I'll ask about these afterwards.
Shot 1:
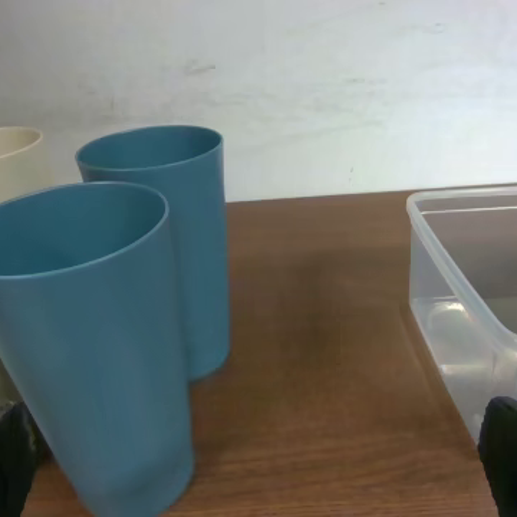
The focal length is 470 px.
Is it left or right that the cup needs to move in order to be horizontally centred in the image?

Right

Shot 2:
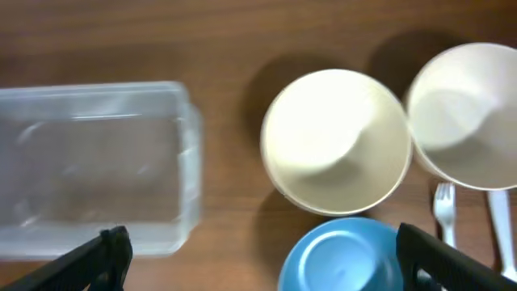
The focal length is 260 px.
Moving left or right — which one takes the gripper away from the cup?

Left

